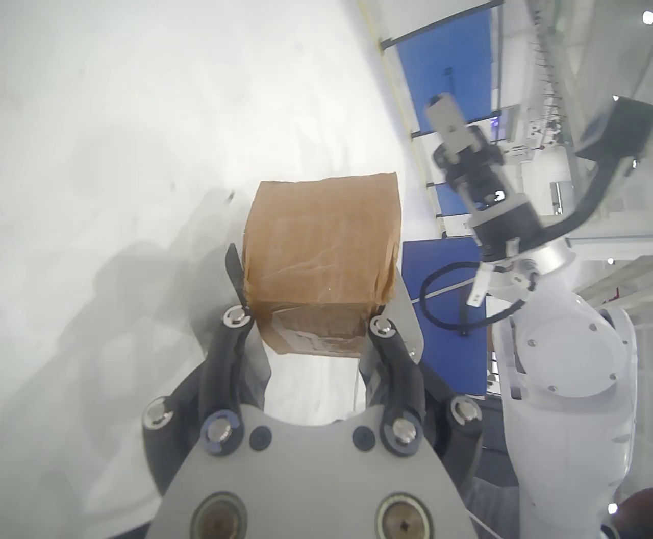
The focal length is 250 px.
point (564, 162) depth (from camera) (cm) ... 520.2
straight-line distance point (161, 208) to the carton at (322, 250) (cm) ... 10.1
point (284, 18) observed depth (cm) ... 23.7
